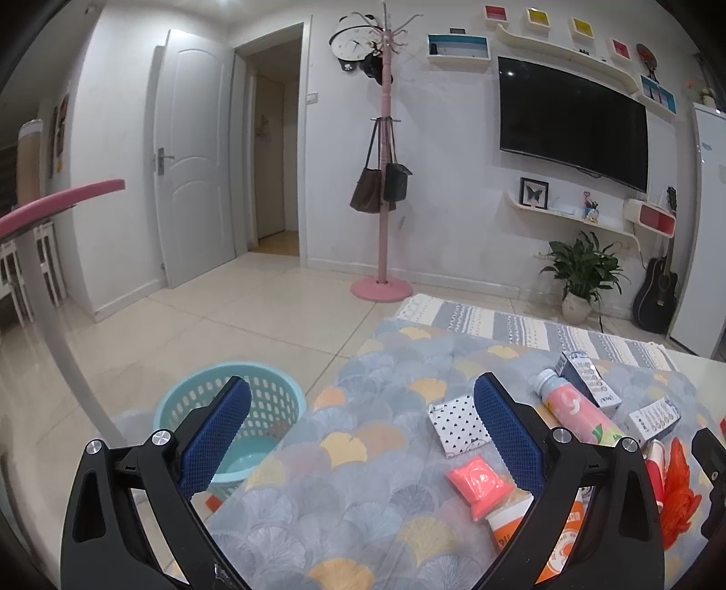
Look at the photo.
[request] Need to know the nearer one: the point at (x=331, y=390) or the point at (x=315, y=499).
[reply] the point at (x=315, y=499)
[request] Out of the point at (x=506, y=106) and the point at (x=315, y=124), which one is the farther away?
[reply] the point at (x=315, y=124)
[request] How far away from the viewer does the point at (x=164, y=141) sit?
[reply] about 130.0 centimetres
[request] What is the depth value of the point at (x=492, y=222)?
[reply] about 149.4 centimetres
